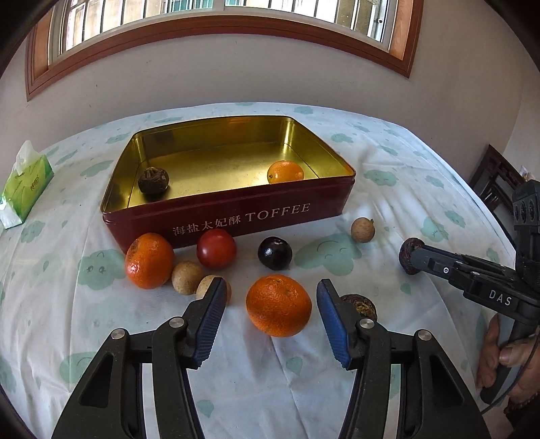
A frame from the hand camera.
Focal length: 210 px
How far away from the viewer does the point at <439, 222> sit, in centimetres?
Its depth is about 24.6 centimetres.
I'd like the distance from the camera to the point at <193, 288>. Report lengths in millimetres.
I'd estimate 134 millimetres.
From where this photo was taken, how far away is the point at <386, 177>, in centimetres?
30.3 centimetres from the camera.
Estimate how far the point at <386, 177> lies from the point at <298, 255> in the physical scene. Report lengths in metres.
Close to 0.236 metres.
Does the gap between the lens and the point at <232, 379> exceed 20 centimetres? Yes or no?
No
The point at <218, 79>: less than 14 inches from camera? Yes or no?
No
